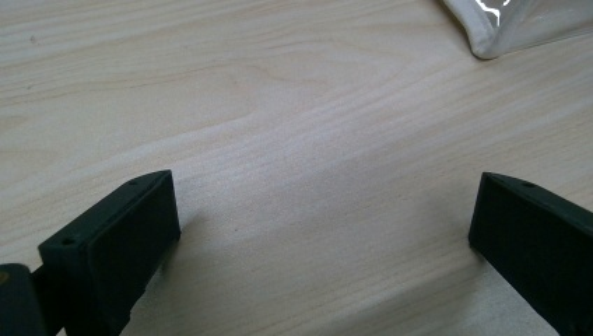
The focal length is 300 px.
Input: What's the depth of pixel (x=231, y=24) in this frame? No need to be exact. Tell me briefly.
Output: Approximately 144 mm.
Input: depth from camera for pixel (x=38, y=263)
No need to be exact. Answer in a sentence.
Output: The camera is 96 mm from pixel (x=38, y=263).
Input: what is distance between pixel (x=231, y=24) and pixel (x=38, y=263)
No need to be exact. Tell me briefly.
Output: Close to 121 mm.
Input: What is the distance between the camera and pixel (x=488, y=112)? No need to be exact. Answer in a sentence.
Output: I'd say 123 mm.
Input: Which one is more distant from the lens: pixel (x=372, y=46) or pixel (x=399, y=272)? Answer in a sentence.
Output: That's pixel (x=372, y=46).
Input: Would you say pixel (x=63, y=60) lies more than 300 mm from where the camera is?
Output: nope
